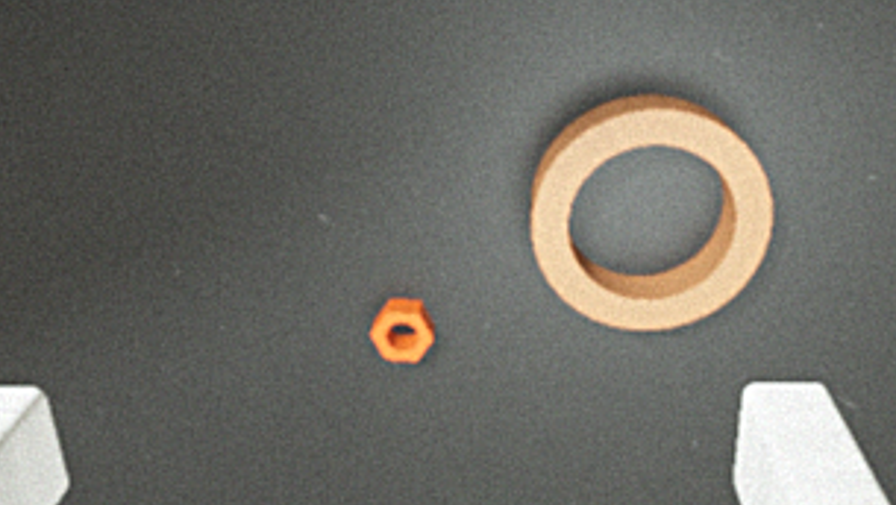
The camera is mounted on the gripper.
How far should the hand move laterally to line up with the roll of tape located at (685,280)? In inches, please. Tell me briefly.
Probably 3.7 in to the right.
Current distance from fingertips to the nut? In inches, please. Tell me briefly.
About 12.2 in from the nut.
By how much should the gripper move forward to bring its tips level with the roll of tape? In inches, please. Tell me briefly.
10.8 in or so.
